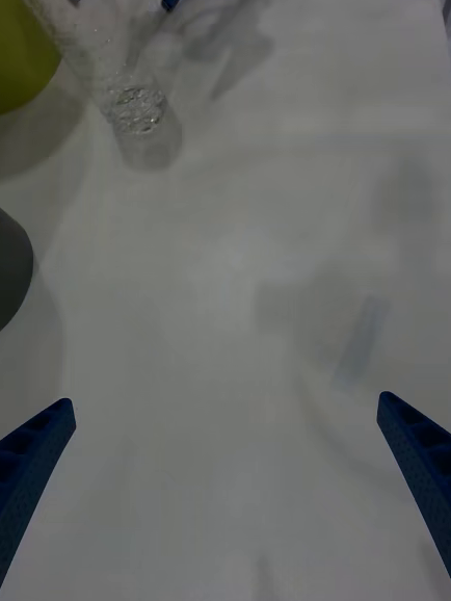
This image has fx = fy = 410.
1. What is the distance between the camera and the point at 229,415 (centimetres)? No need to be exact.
33 centimetres
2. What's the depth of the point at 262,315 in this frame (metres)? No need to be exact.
0.35 metres
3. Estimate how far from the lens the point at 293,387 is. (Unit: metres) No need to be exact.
0.33 metres
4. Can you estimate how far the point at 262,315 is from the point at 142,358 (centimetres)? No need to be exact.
11 centimetres
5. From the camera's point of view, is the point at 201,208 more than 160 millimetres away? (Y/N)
Y
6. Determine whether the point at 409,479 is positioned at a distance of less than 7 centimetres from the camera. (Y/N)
N
